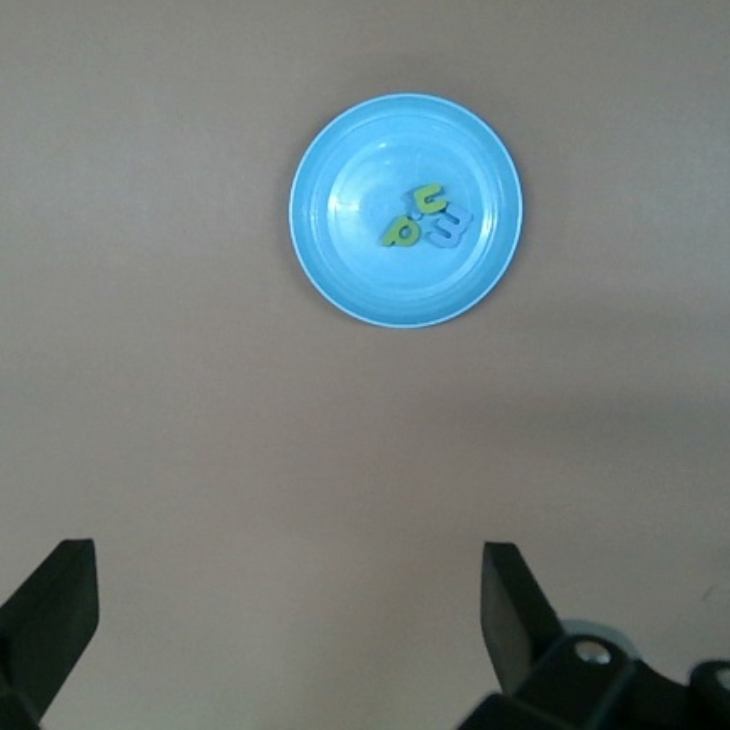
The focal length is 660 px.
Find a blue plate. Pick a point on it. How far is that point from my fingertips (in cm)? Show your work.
Where the fingertips would meet: at (288, 579), depth ≈ 16.4 cm
Blue plate: at (404, 193), depth ≈ 57.9 cm
Ahead = object depth − fingertip depth = 57.9 − 16.4 = 41.5 cm
Right of the fingertips ≈ 7.6 cm
Down from the fingertips ≈ -18.4 cm
Straight-line distance = √(ahead² + right² + down²) = √(41.5² + 7.6² + (-18.4)²) = 46.0 cm
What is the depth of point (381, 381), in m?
0.611
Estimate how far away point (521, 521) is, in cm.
62.0
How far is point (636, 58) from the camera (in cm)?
55.5
